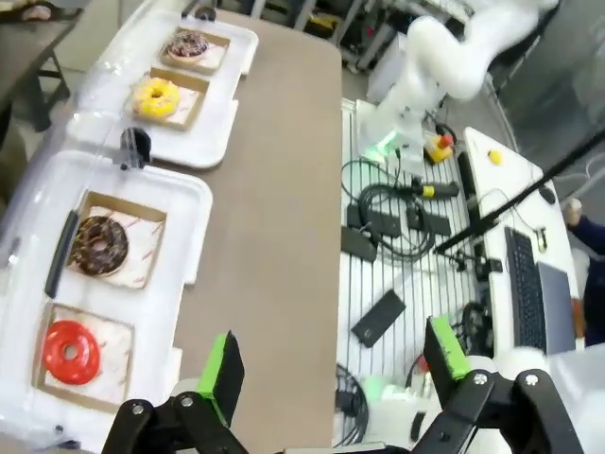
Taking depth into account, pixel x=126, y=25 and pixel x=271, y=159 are 37.7 centimetres apart.
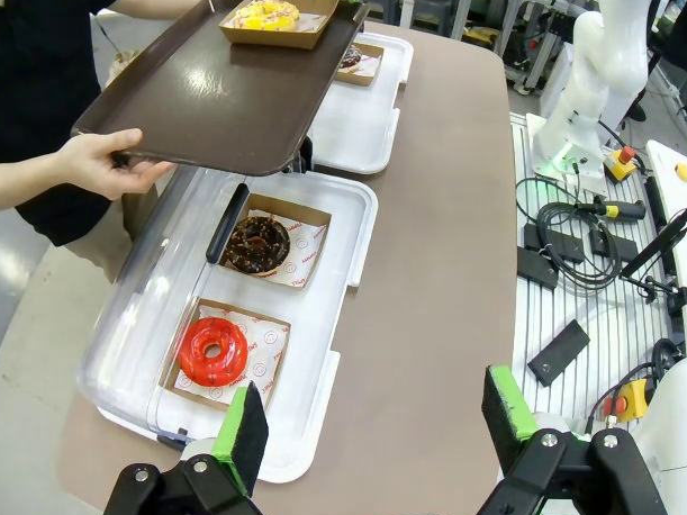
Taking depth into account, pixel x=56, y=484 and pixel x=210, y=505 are 159.4 centimetres apart.
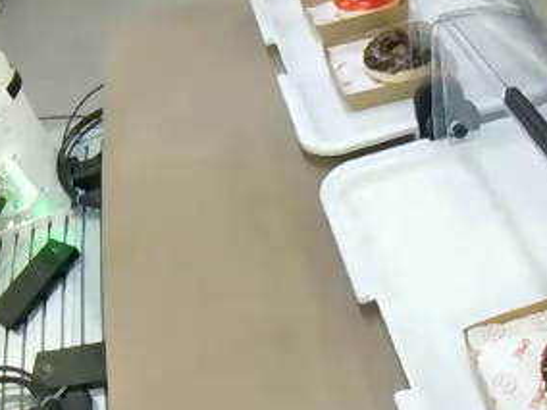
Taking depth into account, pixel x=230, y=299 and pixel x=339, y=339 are 12.2 centimetres apart.
